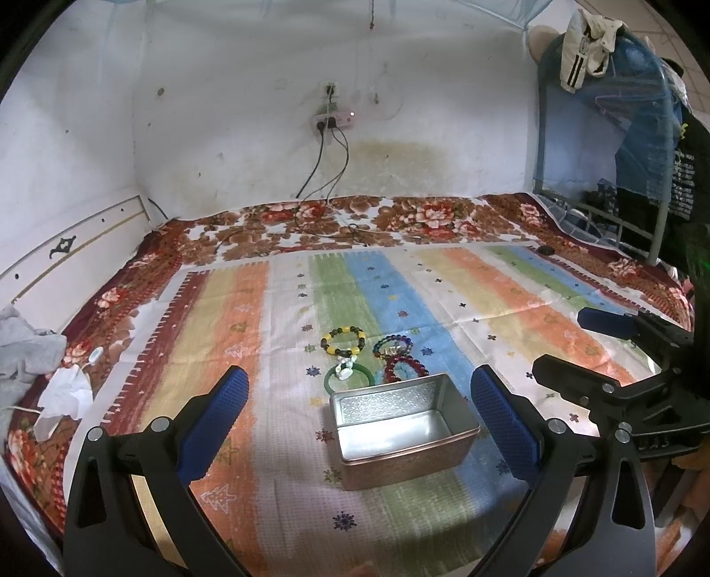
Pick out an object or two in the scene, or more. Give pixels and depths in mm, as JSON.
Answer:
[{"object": "bed", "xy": [510, 310], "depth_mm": 543}, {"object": "open tin", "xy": [402, 428], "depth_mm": 307}]

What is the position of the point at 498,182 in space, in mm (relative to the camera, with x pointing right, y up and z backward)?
(756, 604, -1268)

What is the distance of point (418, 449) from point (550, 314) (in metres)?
0.51

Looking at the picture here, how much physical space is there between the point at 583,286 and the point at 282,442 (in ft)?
2.93

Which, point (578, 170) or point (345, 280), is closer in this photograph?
point (345, 280)

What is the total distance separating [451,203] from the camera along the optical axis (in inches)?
44.25

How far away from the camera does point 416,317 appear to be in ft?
1.74

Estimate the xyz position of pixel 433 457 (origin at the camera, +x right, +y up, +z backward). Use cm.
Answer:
(7.3, -16.3, -22.8)

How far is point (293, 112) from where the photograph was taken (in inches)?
38.06

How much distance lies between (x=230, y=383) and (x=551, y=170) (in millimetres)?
1816

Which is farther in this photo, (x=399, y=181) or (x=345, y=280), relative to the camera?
(x=399, y=181)

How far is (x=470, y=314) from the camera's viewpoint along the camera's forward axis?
0.53m

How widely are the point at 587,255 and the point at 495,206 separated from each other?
51.7cm

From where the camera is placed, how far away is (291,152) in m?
1.05

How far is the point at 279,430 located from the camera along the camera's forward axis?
0.978 feet

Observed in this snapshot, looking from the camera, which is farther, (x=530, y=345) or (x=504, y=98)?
(x=504, y=98)

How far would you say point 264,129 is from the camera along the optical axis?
982 millimetres

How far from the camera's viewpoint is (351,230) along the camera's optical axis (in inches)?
40.02
